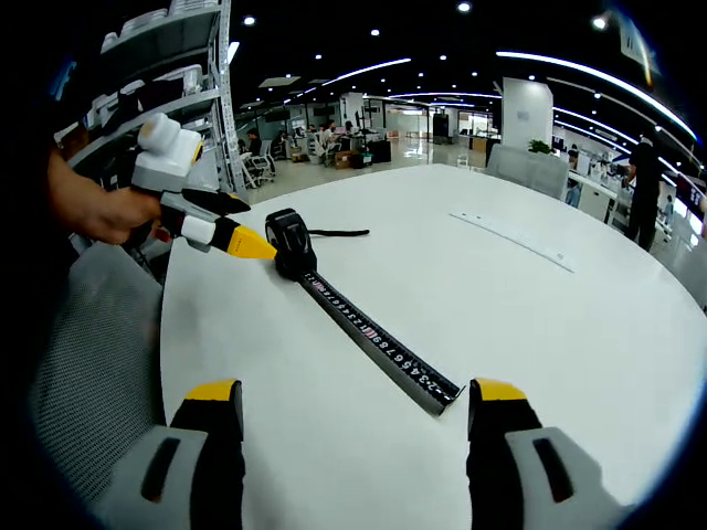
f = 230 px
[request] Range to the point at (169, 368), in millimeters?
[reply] 188 mm
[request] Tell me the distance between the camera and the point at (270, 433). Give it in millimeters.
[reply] 147 mm
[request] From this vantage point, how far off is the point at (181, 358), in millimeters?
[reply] 201 mm
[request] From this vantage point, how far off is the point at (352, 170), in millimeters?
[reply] 4093 mm
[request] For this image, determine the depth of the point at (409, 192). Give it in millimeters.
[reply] 612 mm
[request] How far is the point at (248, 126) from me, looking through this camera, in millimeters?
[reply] 4628 mm
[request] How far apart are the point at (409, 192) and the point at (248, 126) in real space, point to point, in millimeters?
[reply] 6123 mm
